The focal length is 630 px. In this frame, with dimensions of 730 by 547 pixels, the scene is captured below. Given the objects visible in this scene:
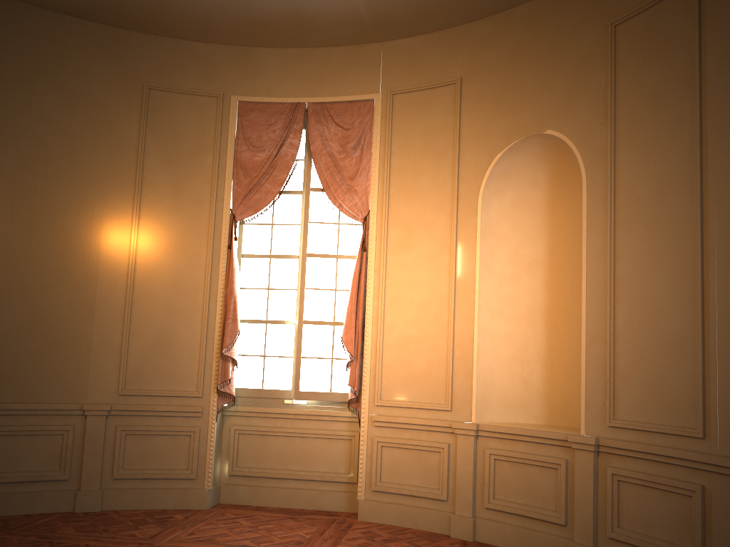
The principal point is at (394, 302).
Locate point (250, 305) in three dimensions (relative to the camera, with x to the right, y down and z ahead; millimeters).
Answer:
(-1355, 24, 5965)

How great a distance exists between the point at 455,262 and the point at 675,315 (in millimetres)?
1883

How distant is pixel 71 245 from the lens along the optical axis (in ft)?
17.8

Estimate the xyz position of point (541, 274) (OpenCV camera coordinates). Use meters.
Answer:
(1.22, -0.23, 5.22)

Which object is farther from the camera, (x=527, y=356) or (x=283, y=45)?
(x=283, y=45)

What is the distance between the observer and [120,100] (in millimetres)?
5676

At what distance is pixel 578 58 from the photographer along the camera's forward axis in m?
4.67

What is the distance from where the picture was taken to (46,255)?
5332mm

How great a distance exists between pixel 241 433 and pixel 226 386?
51cm

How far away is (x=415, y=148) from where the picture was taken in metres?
5.54

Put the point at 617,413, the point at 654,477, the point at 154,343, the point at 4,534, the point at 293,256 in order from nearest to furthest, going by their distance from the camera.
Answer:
the point at 654,477 < the point at 617,413 < the point at 4,534 < the point at 154,343 < the point at 293,256

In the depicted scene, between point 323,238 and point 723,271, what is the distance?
11.3 feet

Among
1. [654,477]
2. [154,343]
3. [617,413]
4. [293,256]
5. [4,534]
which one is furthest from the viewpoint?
[293,256]

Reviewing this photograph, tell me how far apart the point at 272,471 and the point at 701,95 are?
4.51 m

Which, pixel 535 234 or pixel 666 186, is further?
pixel 535 234

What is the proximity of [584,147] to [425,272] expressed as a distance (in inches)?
63.6

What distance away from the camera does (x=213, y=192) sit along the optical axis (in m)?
5.79

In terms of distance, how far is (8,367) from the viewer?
513 cm

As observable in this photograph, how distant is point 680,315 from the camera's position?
3793 mm

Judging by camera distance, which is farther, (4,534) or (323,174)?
(323,174)

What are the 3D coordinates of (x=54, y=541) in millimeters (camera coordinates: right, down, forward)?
(-2363, 1664, 4397)

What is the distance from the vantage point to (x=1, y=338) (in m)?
5.12

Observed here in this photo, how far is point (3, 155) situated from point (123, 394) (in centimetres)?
221
